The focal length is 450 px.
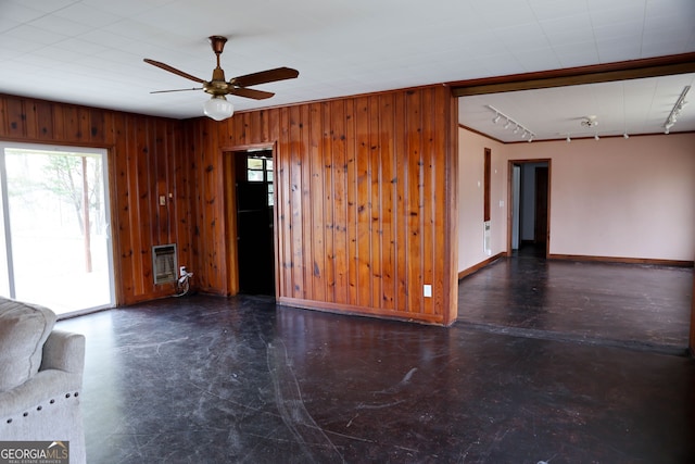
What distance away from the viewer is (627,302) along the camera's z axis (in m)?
5.44

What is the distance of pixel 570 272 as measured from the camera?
7660mm

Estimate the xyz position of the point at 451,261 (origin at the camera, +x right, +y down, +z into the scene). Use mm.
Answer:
(1076, 304, 4641)

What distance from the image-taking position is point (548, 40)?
10.8ft

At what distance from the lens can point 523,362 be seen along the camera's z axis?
363 centimetres

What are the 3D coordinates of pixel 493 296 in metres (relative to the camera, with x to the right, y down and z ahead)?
(1.93, 0.85, 5.92)

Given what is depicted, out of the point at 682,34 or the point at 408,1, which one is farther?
the point at 682,34

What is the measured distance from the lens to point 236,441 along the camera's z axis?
2518 mm

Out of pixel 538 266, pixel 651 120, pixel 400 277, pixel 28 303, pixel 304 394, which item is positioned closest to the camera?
pixel 28 303

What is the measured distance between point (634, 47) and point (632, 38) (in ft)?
0.77

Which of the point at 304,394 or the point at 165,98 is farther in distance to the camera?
the point at 165,98

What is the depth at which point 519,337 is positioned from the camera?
4.26m

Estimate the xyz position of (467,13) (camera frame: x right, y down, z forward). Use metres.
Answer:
(0.75, -1.36, 2.79)

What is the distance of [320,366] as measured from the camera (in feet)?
11.9

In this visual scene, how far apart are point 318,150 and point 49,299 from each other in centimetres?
356

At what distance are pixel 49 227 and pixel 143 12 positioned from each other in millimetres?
3508

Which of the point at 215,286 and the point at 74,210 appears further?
the point at 215,286

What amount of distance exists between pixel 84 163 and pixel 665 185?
9.59 metres

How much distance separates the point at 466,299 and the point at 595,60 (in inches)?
123

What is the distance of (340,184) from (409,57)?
188 cm

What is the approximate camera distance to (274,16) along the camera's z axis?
282cm

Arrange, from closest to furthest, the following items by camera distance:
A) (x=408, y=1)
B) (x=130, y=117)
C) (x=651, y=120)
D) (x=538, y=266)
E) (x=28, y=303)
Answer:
(x=28, y=303)
(x=408, y=1)
(x=130, y=117)
(x=651, y=120)
(x=538, y=266)

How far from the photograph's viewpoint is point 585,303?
5.41 meters
